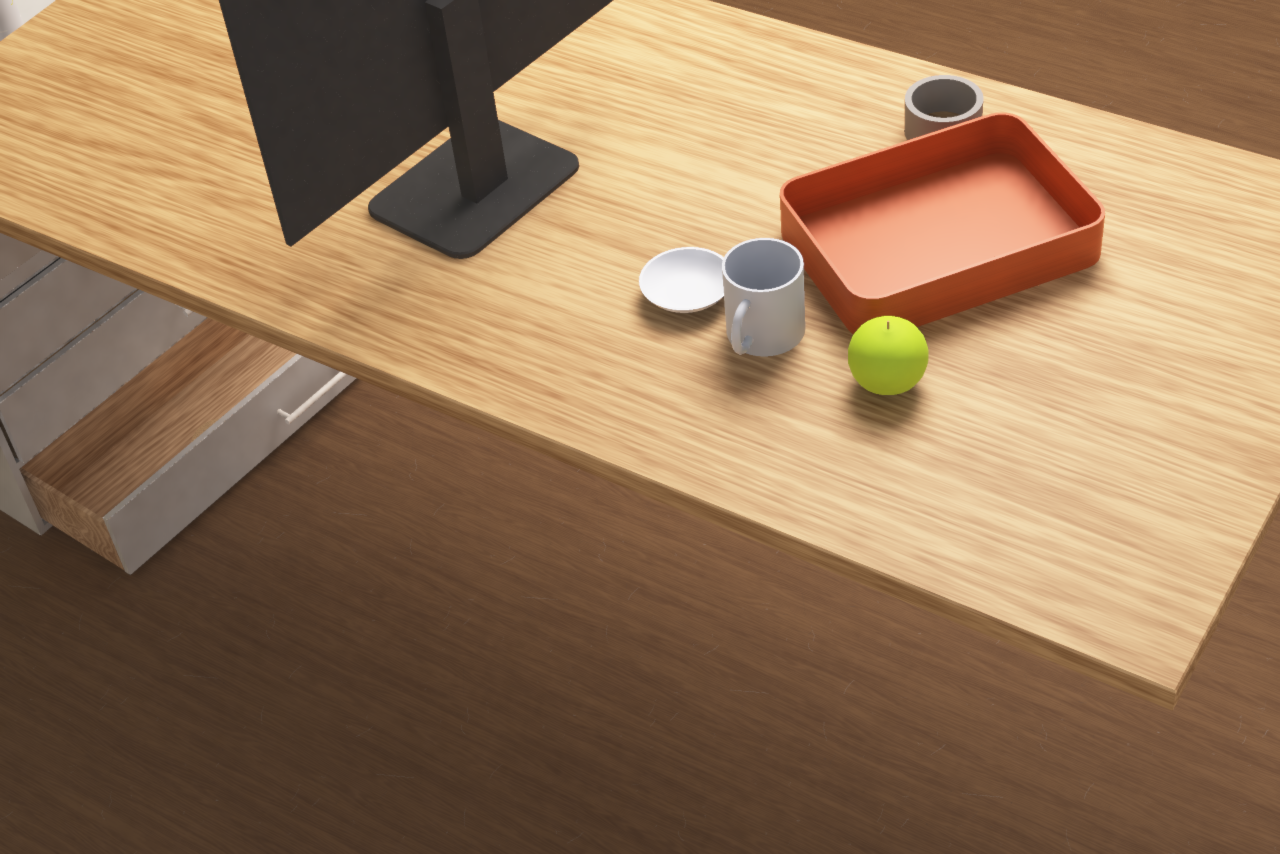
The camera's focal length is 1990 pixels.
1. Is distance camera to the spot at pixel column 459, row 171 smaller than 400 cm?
yes
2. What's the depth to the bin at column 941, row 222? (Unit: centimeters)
225 cm
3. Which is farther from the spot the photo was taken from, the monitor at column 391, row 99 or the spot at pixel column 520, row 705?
the spot at pixel column 520, row 705
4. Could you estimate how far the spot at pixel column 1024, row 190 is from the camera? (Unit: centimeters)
228 cm
